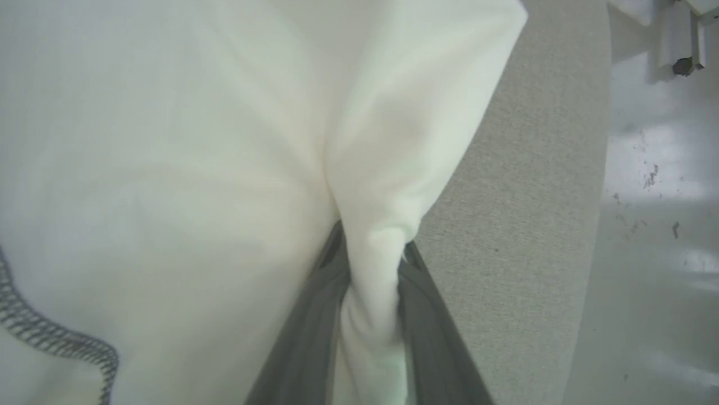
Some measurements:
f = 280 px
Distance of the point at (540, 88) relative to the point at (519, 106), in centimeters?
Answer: 2.9 centimeters
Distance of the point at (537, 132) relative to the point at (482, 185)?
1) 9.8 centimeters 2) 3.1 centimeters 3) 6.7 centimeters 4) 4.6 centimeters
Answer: 3
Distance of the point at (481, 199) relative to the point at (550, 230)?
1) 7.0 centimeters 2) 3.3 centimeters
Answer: 1
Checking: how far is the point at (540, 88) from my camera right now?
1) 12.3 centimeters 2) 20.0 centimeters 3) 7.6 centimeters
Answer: 2
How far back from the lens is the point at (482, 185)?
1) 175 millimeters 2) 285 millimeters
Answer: 1
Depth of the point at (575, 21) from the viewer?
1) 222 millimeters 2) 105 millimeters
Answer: 1
